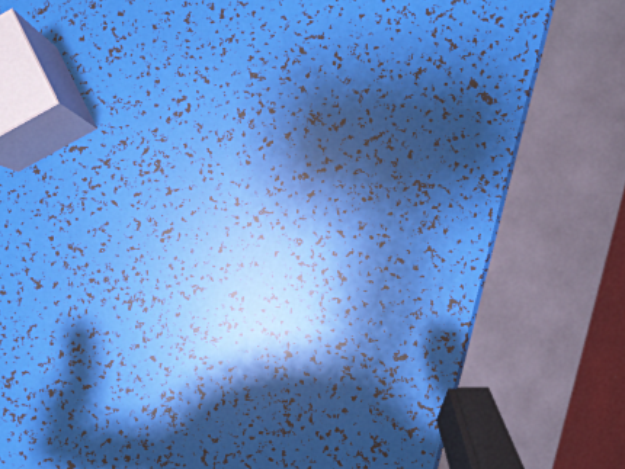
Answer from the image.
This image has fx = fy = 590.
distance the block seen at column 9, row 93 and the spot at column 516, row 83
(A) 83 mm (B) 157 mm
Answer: B
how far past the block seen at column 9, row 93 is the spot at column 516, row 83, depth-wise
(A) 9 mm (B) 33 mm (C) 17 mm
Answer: B
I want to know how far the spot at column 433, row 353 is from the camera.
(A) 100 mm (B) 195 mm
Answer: B
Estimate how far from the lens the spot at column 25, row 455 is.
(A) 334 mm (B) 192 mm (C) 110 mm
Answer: B
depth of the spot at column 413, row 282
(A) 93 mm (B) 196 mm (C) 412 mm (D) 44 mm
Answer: B
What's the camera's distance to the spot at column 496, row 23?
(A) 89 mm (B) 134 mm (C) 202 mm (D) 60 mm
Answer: C
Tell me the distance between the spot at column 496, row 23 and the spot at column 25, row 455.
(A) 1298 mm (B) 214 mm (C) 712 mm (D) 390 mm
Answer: B
